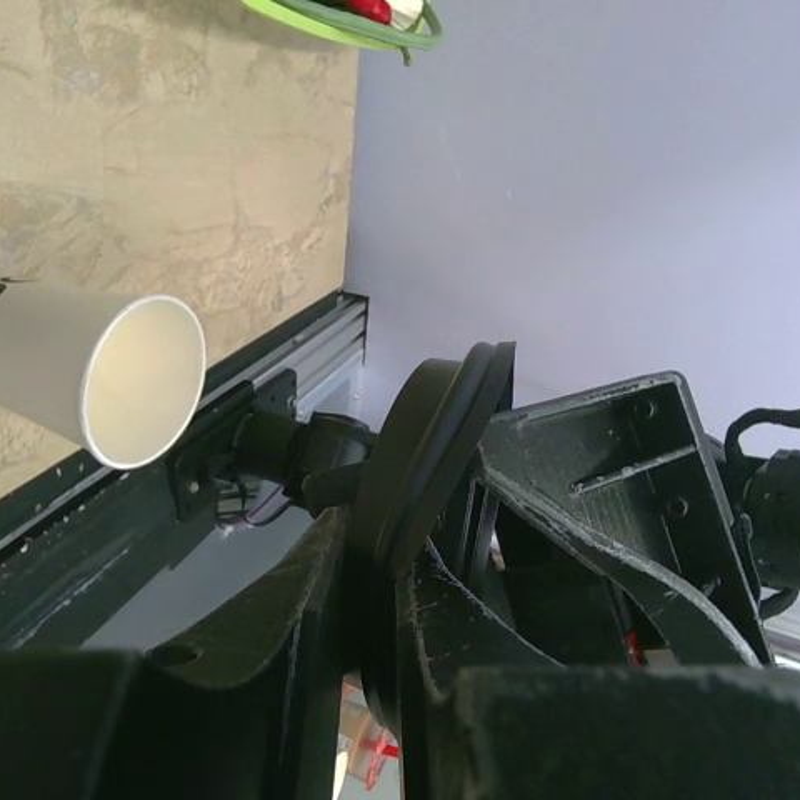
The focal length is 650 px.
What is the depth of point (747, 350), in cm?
70.7
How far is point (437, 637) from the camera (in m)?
0.08
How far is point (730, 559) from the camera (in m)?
0.19
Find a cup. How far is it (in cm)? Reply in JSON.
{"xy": [117, 400], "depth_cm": 34.7}
